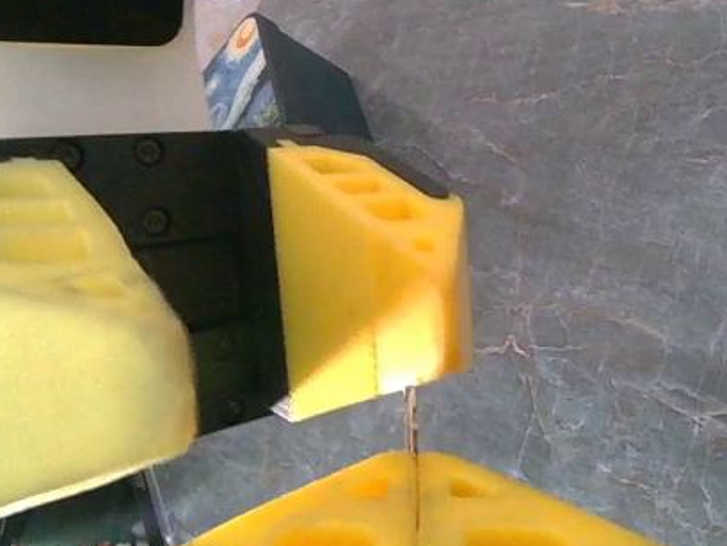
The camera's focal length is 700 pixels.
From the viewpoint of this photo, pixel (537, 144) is 12 inches away.
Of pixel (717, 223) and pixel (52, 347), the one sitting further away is pixel (717, 223).
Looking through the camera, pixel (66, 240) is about 4 inches away.
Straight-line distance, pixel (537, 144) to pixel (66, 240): 10 inches.
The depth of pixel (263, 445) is 16 inches.
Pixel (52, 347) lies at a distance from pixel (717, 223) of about 9 inches.
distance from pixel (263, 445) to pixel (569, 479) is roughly 8 inches
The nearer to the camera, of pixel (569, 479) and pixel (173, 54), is pixel (173, 54).
